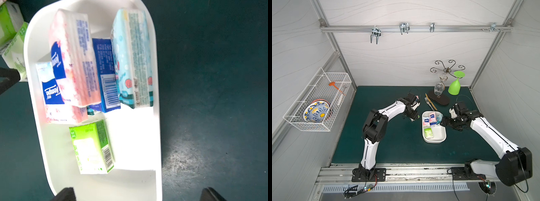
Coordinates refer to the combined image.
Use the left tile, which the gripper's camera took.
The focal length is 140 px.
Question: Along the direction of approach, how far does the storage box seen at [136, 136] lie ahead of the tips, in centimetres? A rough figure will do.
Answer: about 12 centimetres

